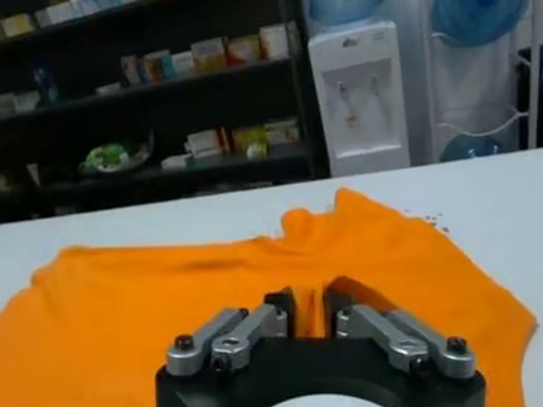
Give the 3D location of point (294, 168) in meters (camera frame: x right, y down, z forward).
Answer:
(0.108, -0.165, 1.960)

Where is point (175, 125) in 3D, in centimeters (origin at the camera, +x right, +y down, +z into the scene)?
(-46.0, -37.6, 203.0)

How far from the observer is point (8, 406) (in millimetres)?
358

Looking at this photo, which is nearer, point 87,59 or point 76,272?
point 76,272

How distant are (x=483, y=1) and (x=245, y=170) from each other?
3.968 feet

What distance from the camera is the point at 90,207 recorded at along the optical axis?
2323mm

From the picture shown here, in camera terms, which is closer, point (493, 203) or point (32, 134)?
point (493, 203)

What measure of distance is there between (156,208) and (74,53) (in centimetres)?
167.3

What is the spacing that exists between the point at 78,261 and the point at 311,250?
1.048 feet

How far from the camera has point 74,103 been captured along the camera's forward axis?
5.953 ft

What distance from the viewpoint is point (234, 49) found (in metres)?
1.724

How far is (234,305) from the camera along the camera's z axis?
0.407 meters

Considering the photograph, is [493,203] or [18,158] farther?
[18,158]

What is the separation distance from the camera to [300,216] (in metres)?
0.496

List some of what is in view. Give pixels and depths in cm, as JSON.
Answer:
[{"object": "orange T-shirt", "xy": [195, 295], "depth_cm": 43.7}]

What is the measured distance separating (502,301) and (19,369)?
434 millimetres

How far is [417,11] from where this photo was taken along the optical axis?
159.5 cm

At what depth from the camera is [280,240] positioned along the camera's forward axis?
0.486 metres
